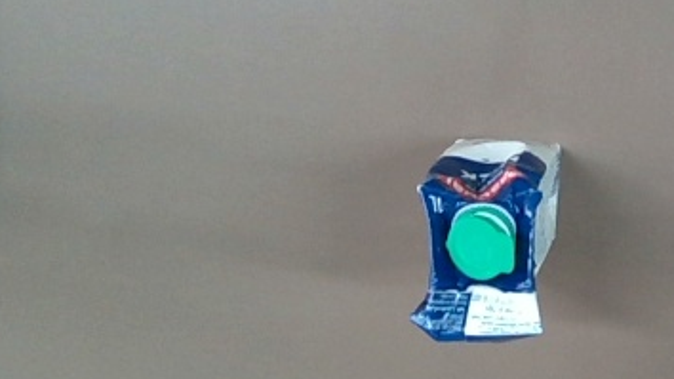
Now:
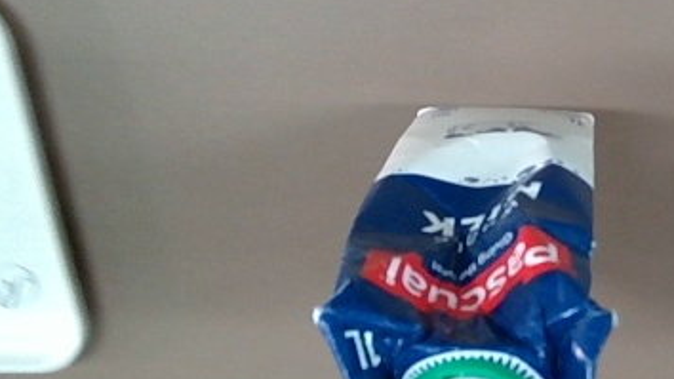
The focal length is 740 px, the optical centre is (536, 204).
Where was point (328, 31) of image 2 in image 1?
[136, 23]
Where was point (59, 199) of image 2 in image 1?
out of view
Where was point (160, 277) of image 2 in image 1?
out of view
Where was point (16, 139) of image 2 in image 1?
out of view
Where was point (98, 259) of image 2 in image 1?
out of view
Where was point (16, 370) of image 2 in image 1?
out of view
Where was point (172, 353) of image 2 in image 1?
out of view
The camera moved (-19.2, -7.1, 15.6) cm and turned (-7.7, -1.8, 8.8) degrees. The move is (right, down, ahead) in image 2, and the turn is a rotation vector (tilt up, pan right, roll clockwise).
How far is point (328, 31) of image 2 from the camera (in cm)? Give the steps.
Same point in image 1: (136, 23)
Lens distortion: small
Without the rotation = (136, 23) rotated by (7.7, 1.8, -8.8) degrees = (120, -18)
Parallax in x = 120 − 328 = -208 px
Pixels from centre = 120 − 536 = -416 px
Depth = (focal length × move right − pixels from centre × move ahead) / parallax = (740 × (-19.2) − (-416) × 15.6) / (-208) = (-14208 − (-6489.6)) / (-208) = -7718.4 / (-208) = 37.1 cm
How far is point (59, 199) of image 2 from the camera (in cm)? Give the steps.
Same point in image 1: out of view, so can't triangulate
Depth by eye ≈ 39.9 cm
